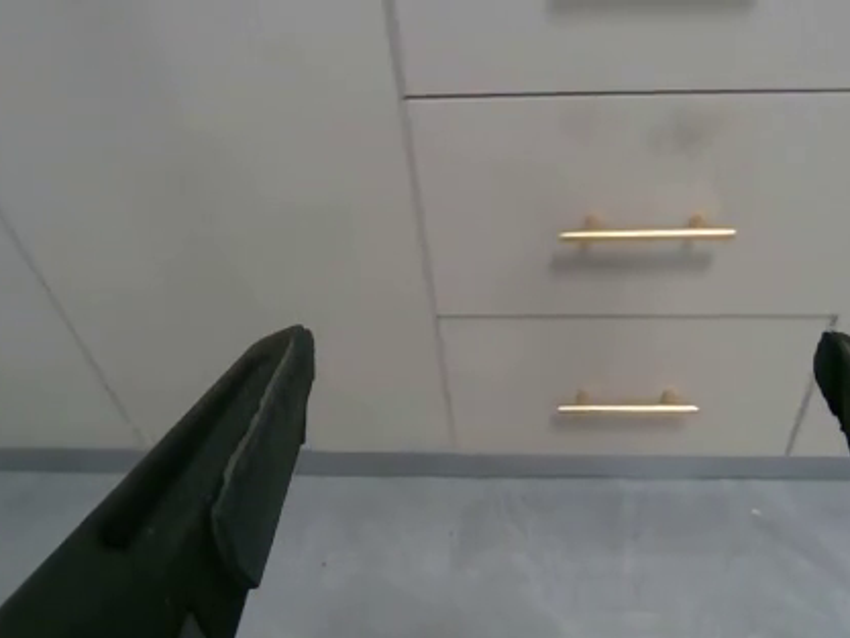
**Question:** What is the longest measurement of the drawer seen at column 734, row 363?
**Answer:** about 38.5 centimeters

